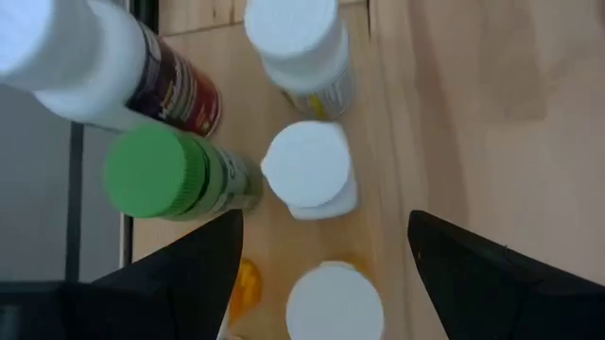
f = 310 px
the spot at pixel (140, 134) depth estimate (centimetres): 13.0
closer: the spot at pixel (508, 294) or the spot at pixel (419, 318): spot at pixel (508, 294)
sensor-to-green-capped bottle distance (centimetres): 12.8
